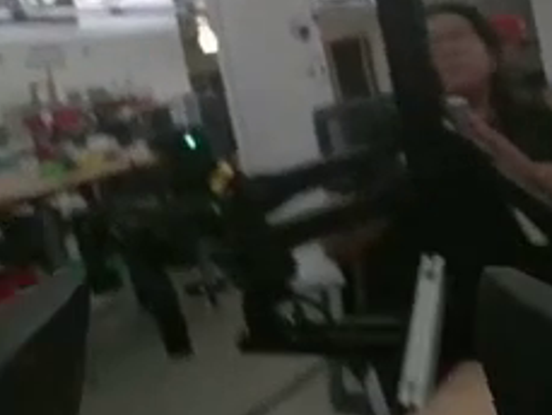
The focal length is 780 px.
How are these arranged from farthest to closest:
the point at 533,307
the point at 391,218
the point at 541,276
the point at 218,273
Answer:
the point at 391,218, the point at 218,273, the point at 541,276, the point at 533,307

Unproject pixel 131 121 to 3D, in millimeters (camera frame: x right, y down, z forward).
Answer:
(-926, -548, 4903)

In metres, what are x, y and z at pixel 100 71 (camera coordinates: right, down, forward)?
(-1.168, -0.903, 5.052)

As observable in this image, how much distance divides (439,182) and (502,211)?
71 mm

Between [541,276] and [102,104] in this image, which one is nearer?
[541,276]

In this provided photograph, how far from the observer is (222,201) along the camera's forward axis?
0.920 metres

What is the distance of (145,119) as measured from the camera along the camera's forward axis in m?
4.951

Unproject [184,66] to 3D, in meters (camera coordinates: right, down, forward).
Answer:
(-0.612, -0.936, 5.101)

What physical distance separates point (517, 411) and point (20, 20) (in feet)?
17.348

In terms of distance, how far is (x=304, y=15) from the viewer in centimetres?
405.6

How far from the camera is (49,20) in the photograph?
16.337 ft

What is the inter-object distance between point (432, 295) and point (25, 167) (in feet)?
11.411

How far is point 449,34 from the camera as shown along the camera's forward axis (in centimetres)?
171.8

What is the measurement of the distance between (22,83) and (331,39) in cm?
202.1

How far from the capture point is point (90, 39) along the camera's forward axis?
502.7 cm

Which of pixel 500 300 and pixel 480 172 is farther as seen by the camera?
pixel 480 172

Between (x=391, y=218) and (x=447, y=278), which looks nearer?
(x=447, y=278)

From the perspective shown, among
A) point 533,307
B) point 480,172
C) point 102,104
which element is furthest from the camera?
point 102,104

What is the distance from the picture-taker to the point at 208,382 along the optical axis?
3.315m

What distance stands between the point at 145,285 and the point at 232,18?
131.40 inches

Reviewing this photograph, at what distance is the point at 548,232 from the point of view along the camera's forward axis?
0.755m

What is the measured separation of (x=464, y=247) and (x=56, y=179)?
312.6 cm

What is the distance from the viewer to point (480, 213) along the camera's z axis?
2.652 ft
